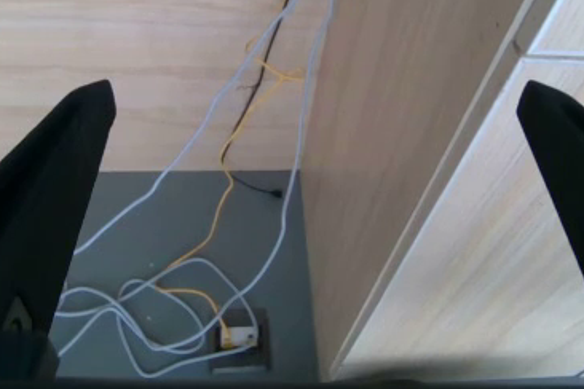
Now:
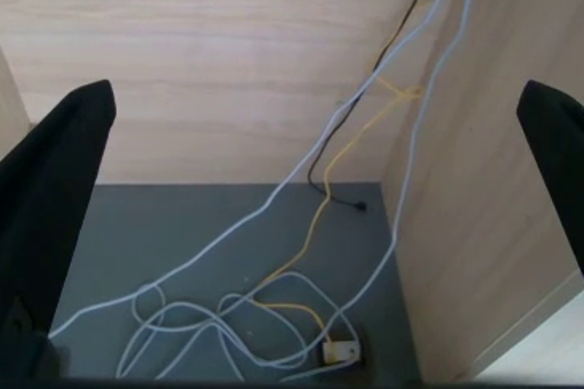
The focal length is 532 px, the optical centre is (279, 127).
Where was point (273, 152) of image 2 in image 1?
[184, 138]
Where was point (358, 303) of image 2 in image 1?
[254, 288]
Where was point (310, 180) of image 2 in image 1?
[224, 168]
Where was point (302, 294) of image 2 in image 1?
[204, 279]
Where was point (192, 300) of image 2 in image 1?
[93, 285]
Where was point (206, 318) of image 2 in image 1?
[105, 303]
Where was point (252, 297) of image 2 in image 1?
[155, 282]
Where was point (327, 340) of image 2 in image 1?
[222, 324]
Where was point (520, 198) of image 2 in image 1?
[369, 178]
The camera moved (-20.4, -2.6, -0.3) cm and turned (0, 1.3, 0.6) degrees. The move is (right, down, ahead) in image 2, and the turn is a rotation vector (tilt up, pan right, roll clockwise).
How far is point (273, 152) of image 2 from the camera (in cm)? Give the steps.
Match in image 1: (184, 138)
Lens distortion: small
With the camera's turn undone = (184, 138) rotated by (0, -1.3, -0.6) degrees = (172, 139)
Parallax in x = 172 - 273 = -101 px
Pixels from centre = 172 - 279 = -107 px
Depth = (focal length * move right - pixels from centre * move ahead) / parallax = (532 * (-20.4) - (-107) * (-0.3)) / (-101) = (-10852.8 - 32.1) / (-101) = -10884.9 / (-101) = 107.8 cm
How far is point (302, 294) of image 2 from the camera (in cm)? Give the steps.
Match in image 1: (204, 279)
Lens distortion: small
With the camera's turn undone = (204, 279) rotated by (0, -1.3, -0.6) degrees = (193, 280)
Parallax in x = 193 - 302 = -109 px
Pixels from centre = 193 - 279 = -86 px
Depth = (focal length * move right - pixels from centre * move ahead) / parallax = (532 * (-20.4) - (-86) * (-0.3)) / (-109) = (-10852.8 - 25.8) / (-109) = -10878.6 / (-109) = 99.8 cm
